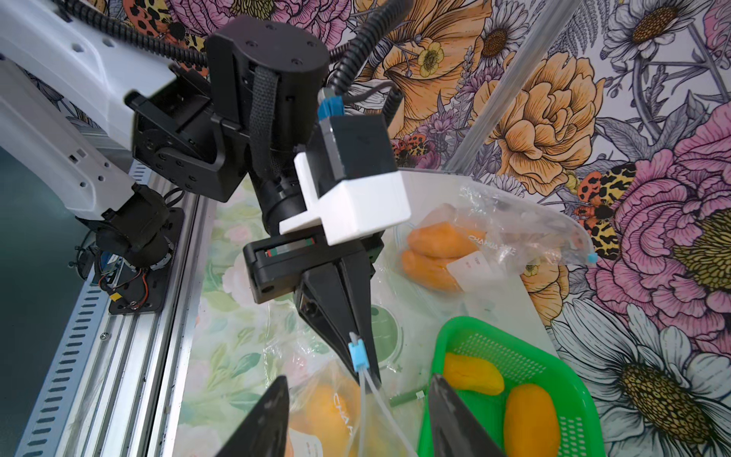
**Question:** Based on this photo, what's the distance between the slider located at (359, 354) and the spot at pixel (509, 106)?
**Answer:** 0.736 metres.

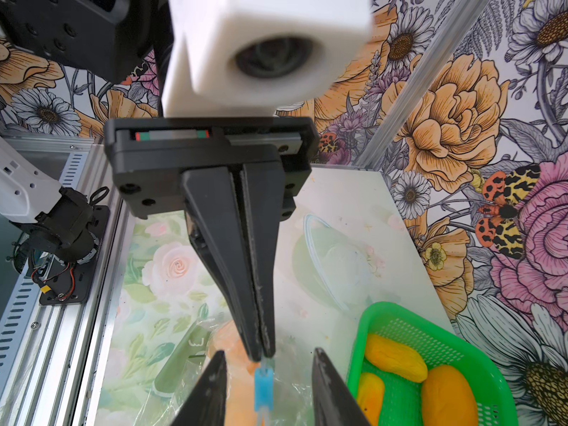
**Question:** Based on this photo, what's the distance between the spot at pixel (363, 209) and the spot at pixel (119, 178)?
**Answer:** 0.666 metres.

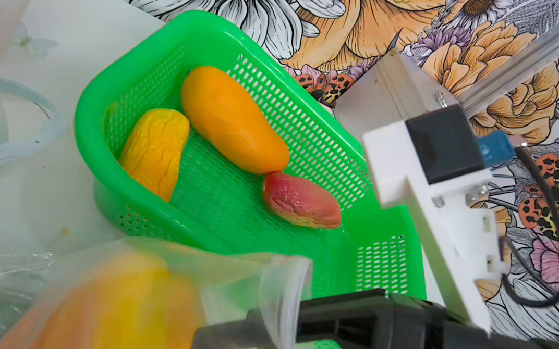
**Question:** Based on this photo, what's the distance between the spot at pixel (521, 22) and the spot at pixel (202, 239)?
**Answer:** 0.702 metres.

